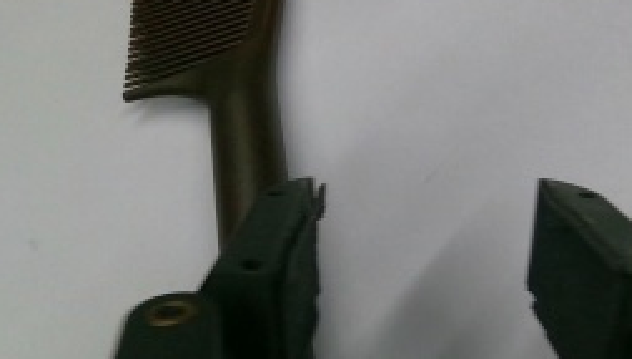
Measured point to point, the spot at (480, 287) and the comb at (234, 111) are 3.0 inches apart.
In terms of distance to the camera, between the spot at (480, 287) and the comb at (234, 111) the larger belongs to the comb at (234, 111).
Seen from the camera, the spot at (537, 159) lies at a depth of 5.3 inches.
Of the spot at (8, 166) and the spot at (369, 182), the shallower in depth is the spot at (369, 182).
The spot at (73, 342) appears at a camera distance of 5.7 inches.
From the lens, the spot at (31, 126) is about 7.0 inches away.
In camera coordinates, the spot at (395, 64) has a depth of 6.2 inches.
